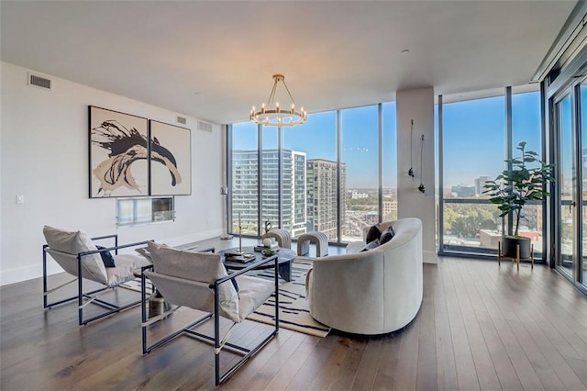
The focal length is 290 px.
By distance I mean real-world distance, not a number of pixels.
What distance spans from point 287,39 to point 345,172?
135 inches

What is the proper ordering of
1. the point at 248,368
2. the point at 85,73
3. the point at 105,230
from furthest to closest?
the point at 105,230 → the point at 85,73 → the point at 248,368

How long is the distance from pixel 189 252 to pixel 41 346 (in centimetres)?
162

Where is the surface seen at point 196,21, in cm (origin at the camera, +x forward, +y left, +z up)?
(287, 96, 172)

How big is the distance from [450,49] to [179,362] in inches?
168

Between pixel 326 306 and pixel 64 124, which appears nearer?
pixel 326 306

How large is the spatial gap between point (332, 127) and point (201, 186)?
11.3ft

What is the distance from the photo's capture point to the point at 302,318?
2844 mm

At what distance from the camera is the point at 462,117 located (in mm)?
5379

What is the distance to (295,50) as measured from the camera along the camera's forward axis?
3475 millimetres

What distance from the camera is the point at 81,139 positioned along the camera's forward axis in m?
4.68

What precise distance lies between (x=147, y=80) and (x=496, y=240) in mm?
6416

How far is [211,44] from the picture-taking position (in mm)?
3328

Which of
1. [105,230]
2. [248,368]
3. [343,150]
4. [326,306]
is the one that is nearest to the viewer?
[248,368]

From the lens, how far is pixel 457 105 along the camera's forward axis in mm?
5414

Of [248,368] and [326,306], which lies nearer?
[248,368]

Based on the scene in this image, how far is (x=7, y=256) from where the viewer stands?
3889 mm

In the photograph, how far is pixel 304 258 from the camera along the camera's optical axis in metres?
5.18

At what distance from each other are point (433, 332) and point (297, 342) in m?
1.22

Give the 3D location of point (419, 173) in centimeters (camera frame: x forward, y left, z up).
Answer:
(500, -217, 37)

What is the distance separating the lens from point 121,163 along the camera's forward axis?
17.2 ft

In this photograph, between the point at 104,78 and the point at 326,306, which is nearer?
the point at 326,306

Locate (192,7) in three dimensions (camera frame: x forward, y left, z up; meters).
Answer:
(2.65, 0.93, 1.72)
